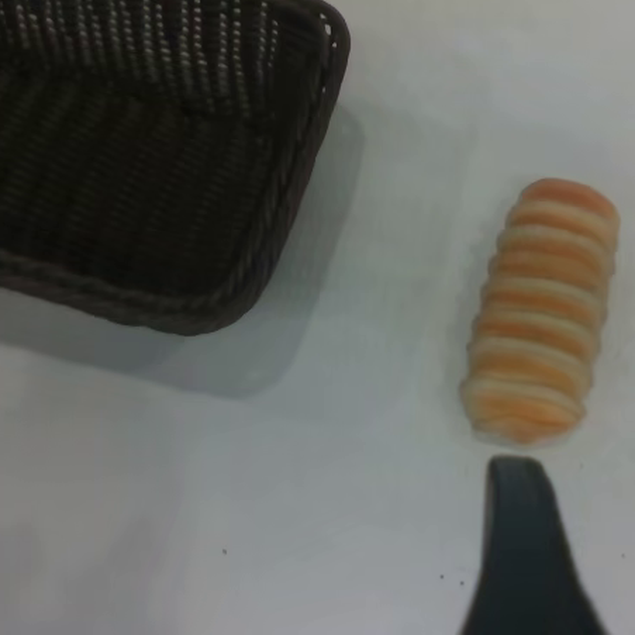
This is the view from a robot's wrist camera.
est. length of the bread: 6 inches.
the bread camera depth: 17 inches.
